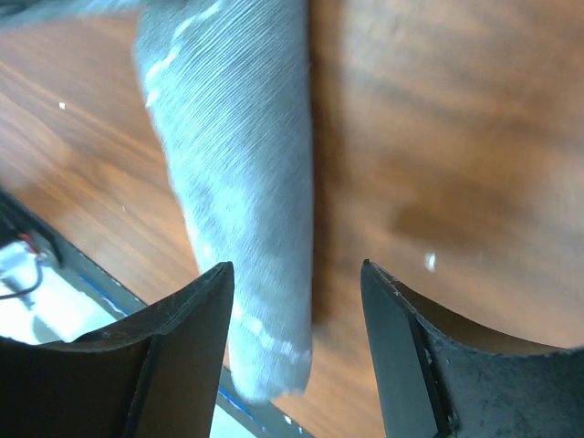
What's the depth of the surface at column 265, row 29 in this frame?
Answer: Looking through the camera, the surface at column 265, row 29 is about 5 in away.
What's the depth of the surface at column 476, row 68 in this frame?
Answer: Looking through the camera, the surface at column 476, row 68 is about 4 in away.
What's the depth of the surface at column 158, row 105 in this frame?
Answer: Looking through the camera, the surface at column 158, row 105 is about 5 in away.
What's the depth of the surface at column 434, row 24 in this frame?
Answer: Looking through the camera, the surface at column 434, row 24 is about 4 in away.
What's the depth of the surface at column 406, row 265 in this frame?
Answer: Looking through the camera, the surface at column 406, row 265 is about 7 in away.
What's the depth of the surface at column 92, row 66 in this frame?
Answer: Looking through the camera, the surface at column 92, row 66 is about 9 in away.
